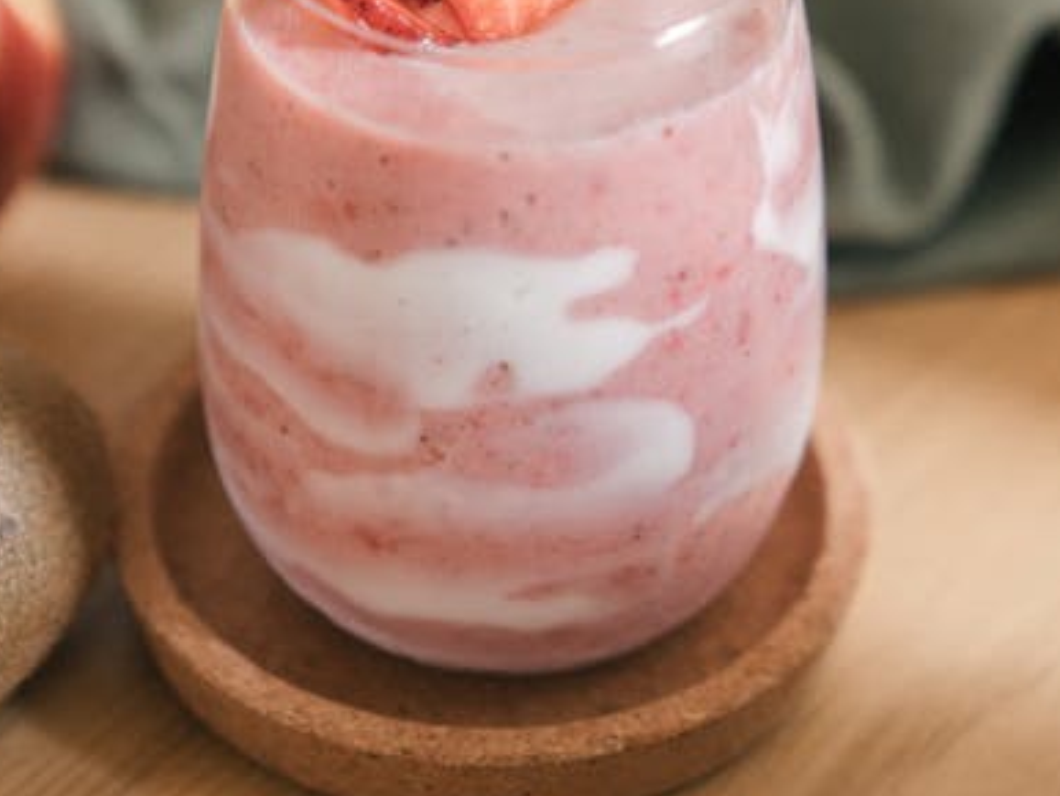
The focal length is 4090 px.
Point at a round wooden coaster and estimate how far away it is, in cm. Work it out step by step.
Position in the image: (470, 712)
Opposite edges: (146, 629), (800, 673)
Size in pixels = √((800 - 146)² + (673 - 629)²) = 655 px
Actual size ≈ 9.1 cm
Depth = focal length × actual size / size in pixels = 4090 × 9.1 / 655 = 56.8 cm
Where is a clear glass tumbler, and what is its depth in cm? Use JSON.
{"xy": [523, 273], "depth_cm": 52.6}
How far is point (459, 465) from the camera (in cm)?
53.6
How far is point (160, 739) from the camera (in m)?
0.571
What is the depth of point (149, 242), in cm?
67.1
